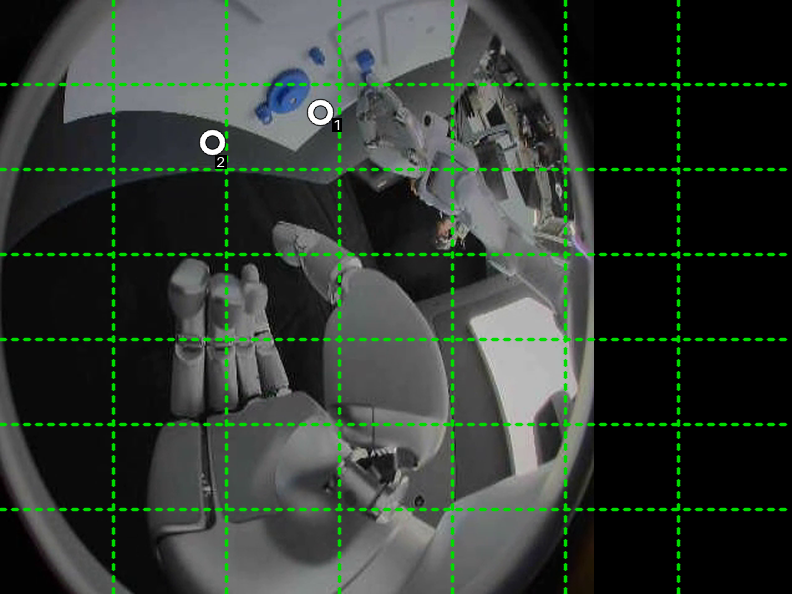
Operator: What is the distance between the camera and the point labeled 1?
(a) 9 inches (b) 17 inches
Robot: a
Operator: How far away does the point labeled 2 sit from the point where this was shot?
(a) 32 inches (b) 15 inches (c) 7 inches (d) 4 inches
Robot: c
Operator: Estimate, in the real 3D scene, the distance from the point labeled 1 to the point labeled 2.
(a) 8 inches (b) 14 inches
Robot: a
